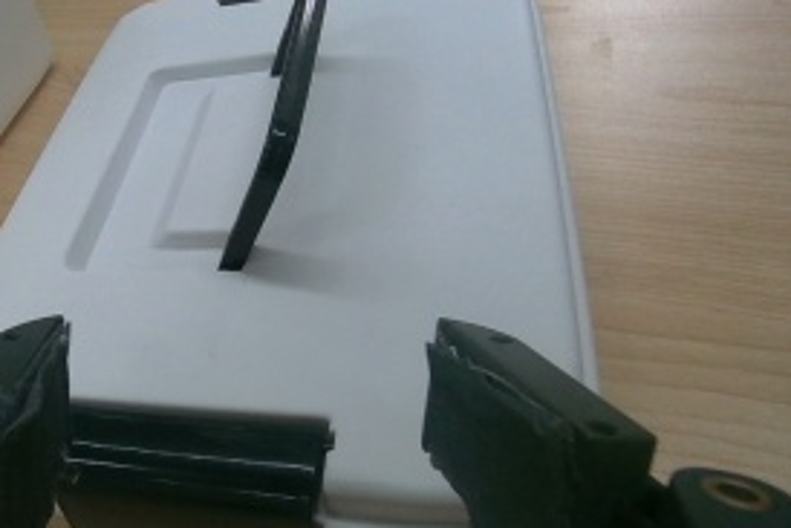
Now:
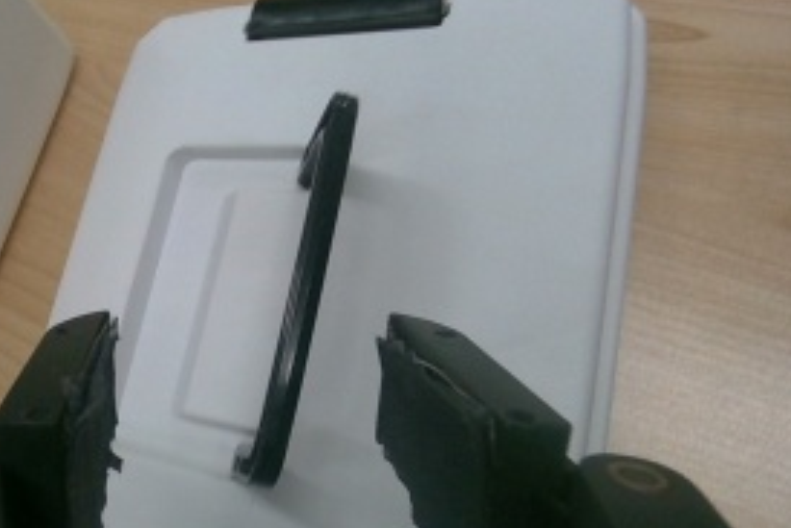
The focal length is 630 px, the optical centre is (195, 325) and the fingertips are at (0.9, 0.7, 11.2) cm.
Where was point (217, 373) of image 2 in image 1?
[199, 201]
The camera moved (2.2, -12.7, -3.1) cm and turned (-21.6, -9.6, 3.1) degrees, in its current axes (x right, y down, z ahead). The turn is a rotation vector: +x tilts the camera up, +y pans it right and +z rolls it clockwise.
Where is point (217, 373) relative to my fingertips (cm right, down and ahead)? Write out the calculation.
Match in image 1: (199, 201)
Lens distortion: small
Without the rotation = (199, 201) rotated by (21.6, 9.6, -3.1) degrees = (301, -88)
Parallax in y = -88 - 373 = -461 px
Pixels from centre = -88 - 325 = -413 px
Depth = (focal length * move down - pixels from centre * move ahead) / parallax = (630 * (-12.7) - (-413) * (-3.1)) / (-461) = (-8001 - 1280.3) / (-461) = -9281.3 / (-461) = 20.1 cm
Right of the camera = (x - centre x) * depth / focal length = (217 - 195) * 20.1 / 630 = 0.7 cm
Down from the camera = (y - centre y) * depth / focal length = (373 - 325) * 20.1 / 630 = 1.5 cm
From the fingertips = (right, down, depth) - fingertips = (0.7, 1.5, 20.1) - (0.9, 0.7, 11.2) = (-0.2, 0.8, 8.9) cm
Would closing now pinch that exact spot? no
